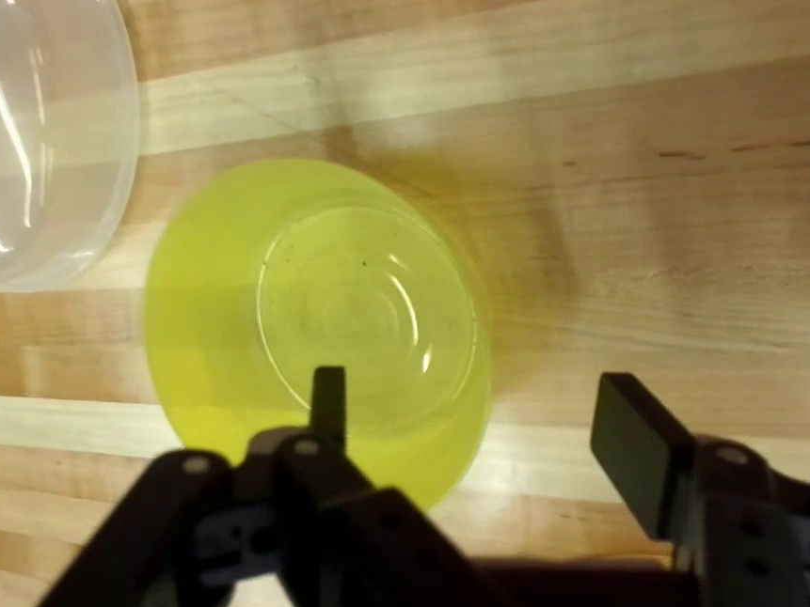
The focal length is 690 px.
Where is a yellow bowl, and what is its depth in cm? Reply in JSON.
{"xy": [308, 275], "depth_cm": 24.9}
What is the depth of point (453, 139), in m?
0.219
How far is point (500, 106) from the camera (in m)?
0.210
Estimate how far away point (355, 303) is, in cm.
24.4
